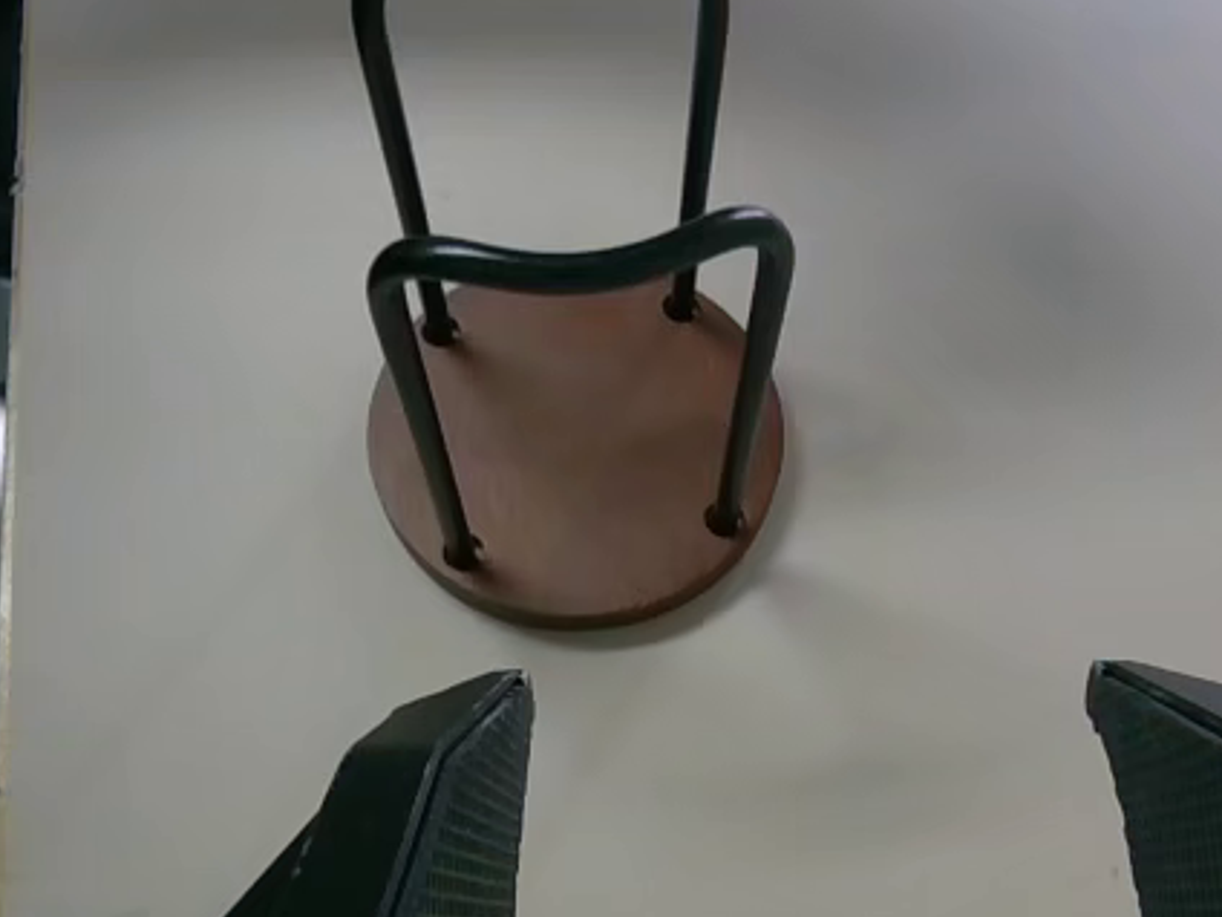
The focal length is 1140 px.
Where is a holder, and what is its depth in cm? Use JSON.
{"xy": [551, 393], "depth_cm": 29.3}
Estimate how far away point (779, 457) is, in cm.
29.2
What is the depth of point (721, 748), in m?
0.266
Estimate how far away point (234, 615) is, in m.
0.269
